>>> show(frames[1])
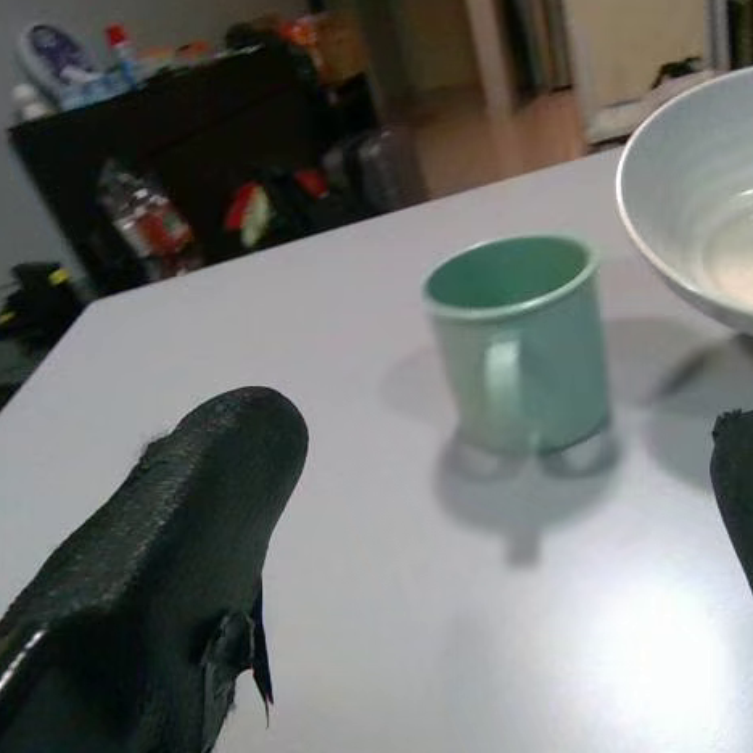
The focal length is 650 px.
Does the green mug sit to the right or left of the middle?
right
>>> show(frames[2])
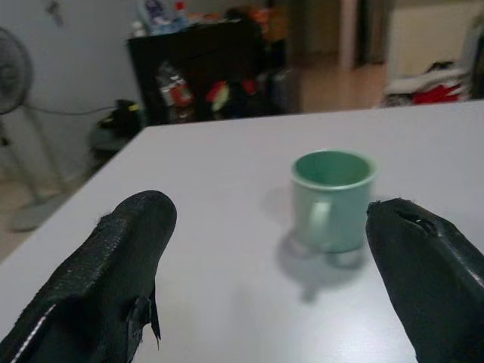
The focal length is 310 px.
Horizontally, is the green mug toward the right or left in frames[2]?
right
